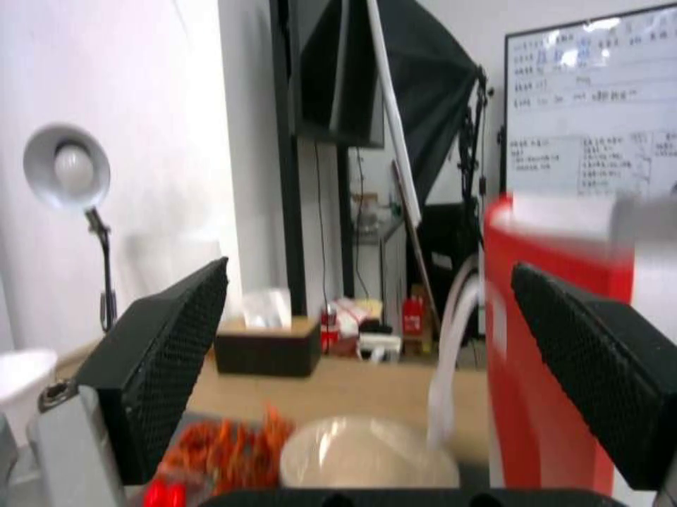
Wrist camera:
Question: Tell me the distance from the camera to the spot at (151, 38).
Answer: ~85.1 centimetres.

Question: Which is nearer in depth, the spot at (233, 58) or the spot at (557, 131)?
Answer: The spot at (233, 58).

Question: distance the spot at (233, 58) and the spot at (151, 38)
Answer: ~20.8 centimetres.

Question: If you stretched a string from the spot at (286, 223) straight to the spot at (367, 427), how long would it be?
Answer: ~55.9 centimetres.

